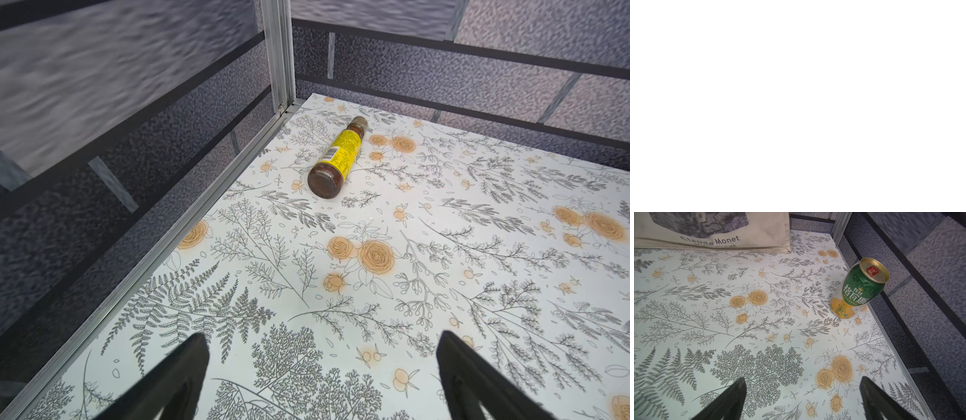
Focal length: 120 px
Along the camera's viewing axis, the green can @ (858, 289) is 0.197 metres out.
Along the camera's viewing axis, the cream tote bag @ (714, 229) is 0.228 metres out.
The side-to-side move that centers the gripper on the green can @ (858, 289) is 0.095 metres right.
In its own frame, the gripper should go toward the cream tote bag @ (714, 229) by 0.174 metres left and 0.128 metres up.
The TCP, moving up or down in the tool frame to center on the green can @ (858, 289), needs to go 0.039 metres up.
